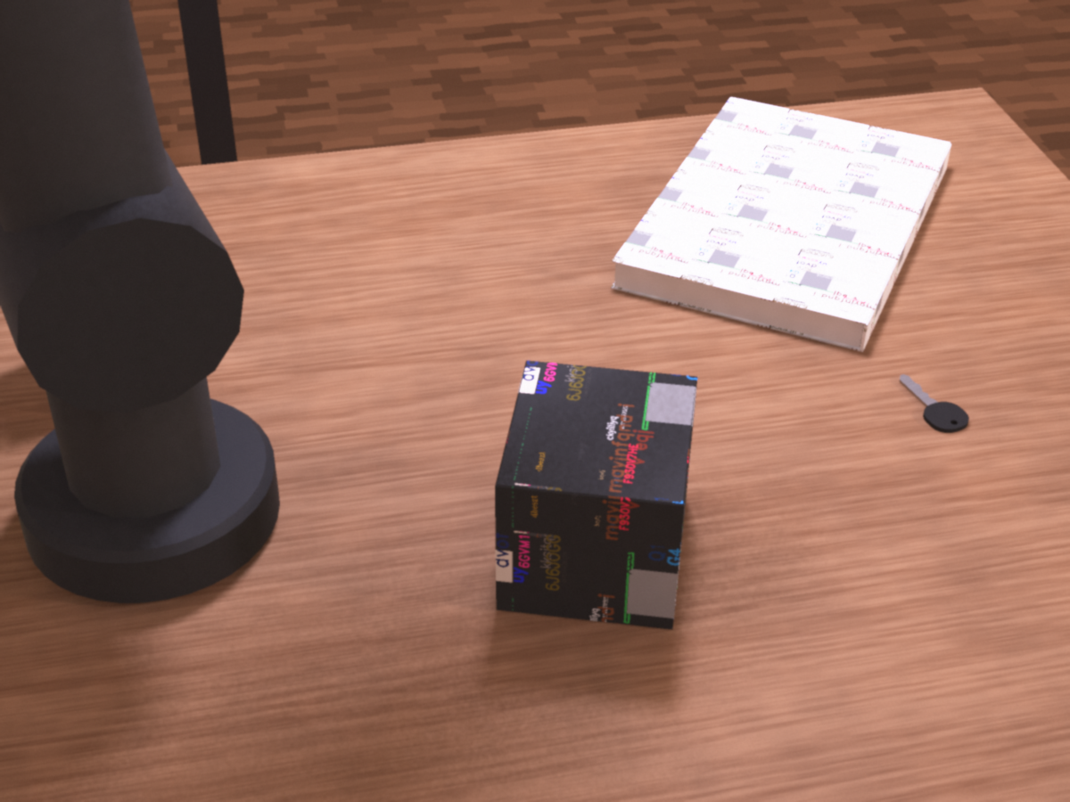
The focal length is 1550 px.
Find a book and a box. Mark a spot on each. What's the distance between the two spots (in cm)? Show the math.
Book: at (786, 222), depth ≈ 98.4 cm
Box: at (594, 494), depth ≈ 69.1 cm
Offset in the image plane ≈ 20.5 cm
Depth offset = 98.4 - 69.1 = 29.3 cm
Total distance = sqrt(offset in the image plane^2 + depth offset^2) = sqrt(20.5^2 + 29.3^2) = 35.8 cm
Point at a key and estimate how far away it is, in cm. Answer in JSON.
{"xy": [936, 410], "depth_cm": 86.5}
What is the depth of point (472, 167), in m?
1.075
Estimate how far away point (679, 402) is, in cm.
74.3
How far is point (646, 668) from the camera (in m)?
0.719
